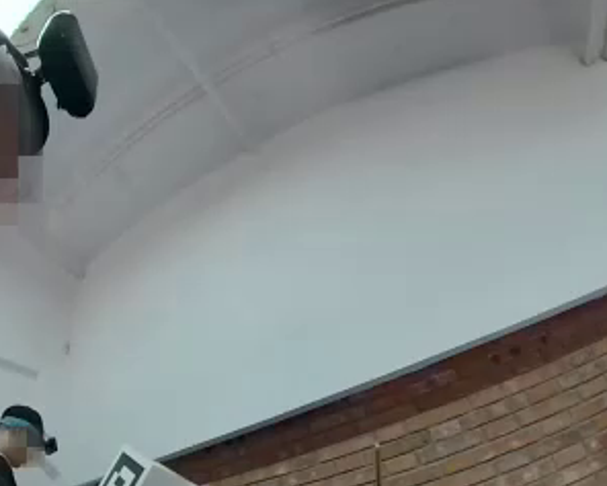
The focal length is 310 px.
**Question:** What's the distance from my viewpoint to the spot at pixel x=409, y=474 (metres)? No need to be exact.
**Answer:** 0.80 m

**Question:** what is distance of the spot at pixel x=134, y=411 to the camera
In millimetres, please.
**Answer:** 1401 mm

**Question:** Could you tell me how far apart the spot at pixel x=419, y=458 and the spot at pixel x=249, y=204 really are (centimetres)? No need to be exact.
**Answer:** 156 cm

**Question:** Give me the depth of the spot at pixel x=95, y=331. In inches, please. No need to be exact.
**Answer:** 79 in

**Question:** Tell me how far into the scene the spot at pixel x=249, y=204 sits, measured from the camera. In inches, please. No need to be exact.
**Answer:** 73 in

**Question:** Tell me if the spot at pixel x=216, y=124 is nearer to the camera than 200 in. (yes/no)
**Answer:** yes

